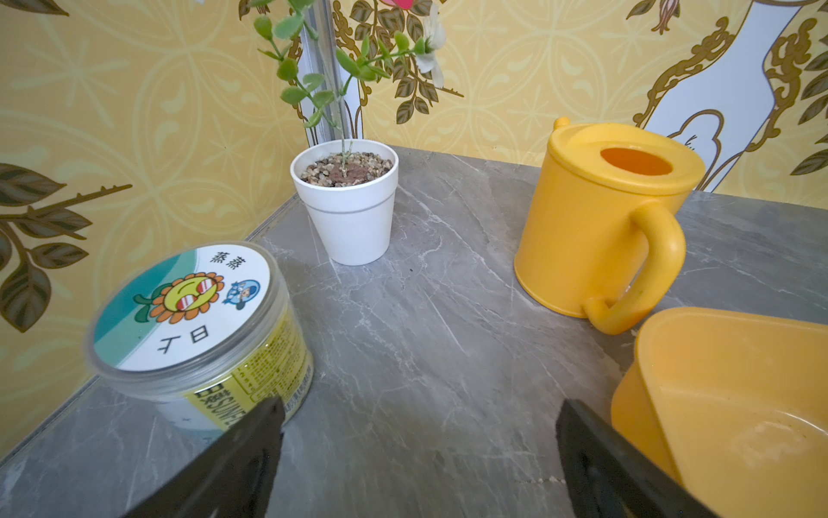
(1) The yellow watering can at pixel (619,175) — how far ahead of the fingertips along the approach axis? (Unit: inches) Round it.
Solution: 4 in
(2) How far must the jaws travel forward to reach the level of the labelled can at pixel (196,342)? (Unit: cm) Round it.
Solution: 3 cm
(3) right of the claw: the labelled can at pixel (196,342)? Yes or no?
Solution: No
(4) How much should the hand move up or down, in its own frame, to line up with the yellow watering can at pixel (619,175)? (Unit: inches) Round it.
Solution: 2 in up
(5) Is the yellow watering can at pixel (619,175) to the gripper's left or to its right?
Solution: Right
